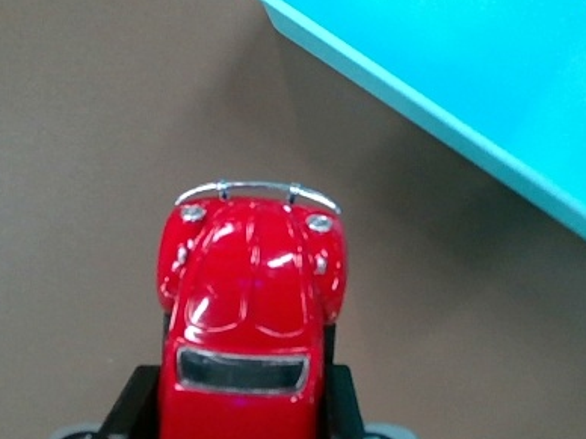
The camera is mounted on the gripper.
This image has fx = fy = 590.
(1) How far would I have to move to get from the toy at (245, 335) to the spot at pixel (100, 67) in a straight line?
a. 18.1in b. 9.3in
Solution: b
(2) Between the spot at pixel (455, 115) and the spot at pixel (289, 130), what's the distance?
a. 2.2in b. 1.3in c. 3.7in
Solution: c
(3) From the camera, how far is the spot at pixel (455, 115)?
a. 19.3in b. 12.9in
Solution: b
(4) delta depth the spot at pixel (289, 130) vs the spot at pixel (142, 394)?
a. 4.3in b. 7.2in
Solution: b
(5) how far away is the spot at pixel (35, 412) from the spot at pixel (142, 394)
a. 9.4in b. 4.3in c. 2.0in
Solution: a
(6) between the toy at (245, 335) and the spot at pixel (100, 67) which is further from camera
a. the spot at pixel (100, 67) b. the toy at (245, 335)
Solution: a
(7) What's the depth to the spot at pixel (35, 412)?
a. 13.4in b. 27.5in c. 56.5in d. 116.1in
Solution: a
